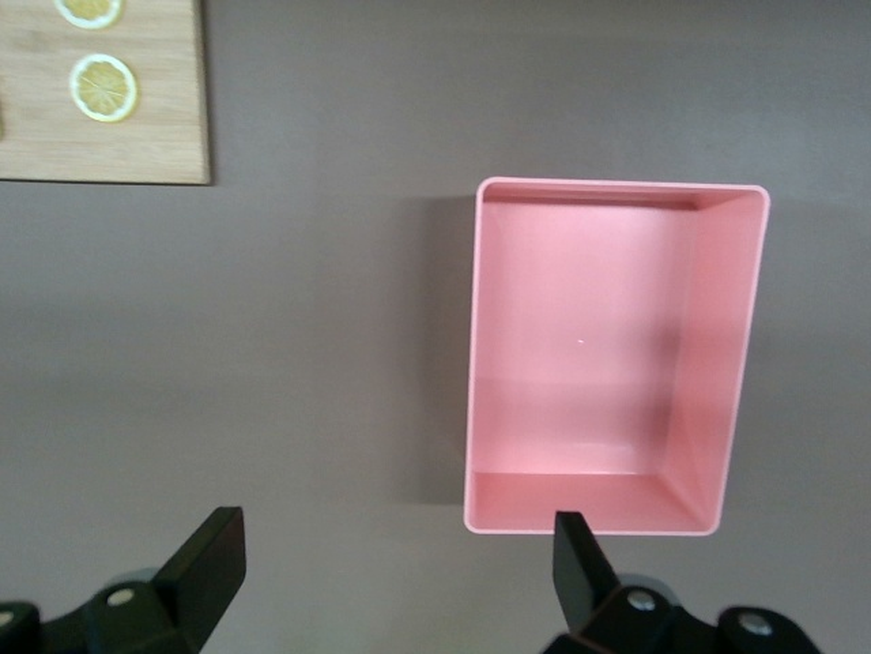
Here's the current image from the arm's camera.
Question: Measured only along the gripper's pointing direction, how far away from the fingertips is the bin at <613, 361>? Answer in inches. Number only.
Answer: 15.6

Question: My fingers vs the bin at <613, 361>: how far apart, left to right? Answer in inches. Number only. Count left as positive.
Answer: -7.9

